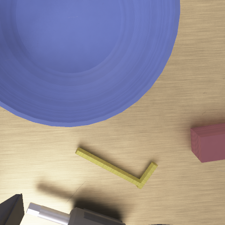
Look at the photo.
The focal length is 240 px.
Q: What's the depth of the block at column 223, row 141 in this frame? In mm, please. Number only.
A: 180
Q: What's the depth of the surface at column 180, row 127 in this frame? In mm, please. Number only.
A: 198
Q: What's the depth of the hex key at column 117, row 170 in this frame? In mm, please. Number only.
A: 200
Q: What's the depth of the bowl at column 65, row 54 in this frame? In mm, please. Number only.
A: 173
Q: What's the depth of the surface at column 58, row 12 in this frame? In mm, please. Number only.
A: 165
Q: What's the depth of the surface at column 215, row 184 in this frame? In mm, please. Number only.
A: 215
